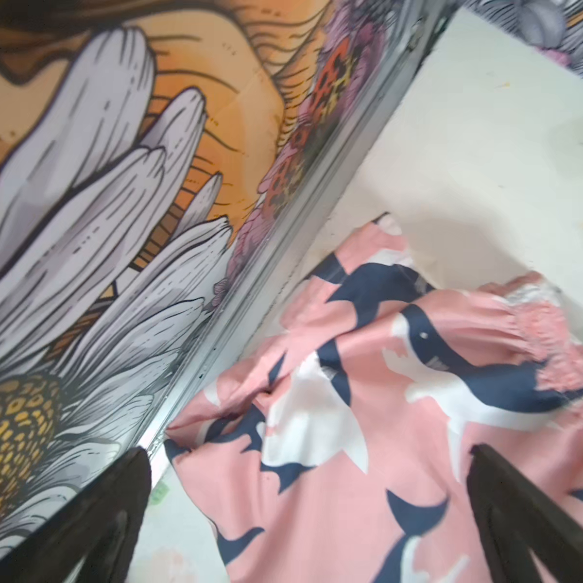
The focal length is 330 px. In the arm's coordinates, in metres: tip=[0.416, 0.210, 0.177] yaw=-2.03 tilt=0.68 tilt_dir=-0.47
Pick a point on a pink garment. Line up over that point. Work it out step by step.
Pink garment: pixel (318, 450)
Going straight down, the gripper lands at: (307, 415)
Offset right in the picture ≈ 0.006 m
Offset up in the picture ≈ -0.016 m
Picture right, in the arm's axes = (cos(yaw), sin(yaw)) = (cos(-2.03), sin(-2.03)) = (-0.443, -0.896)
Picture up, in the arm's axes = (-sin(yaw), cos(yaw)) = (0.896, -0.443)
Move = offset right · picture right + offset up · picture up = 0.006 · (-0.443, -0.896) + (-0.016) · (0.896, -0.443) = (-0.017, 0.002) m
Target = tip + move = (0.416, 0.210) + (-0.017, 0.002) = (0.399, 0.212) m
Distance to move = √((-0.017)² + 0.002²) = 0.017 m
Lined up already (within 0.02 m)? 0.017 < 0.02, so yes
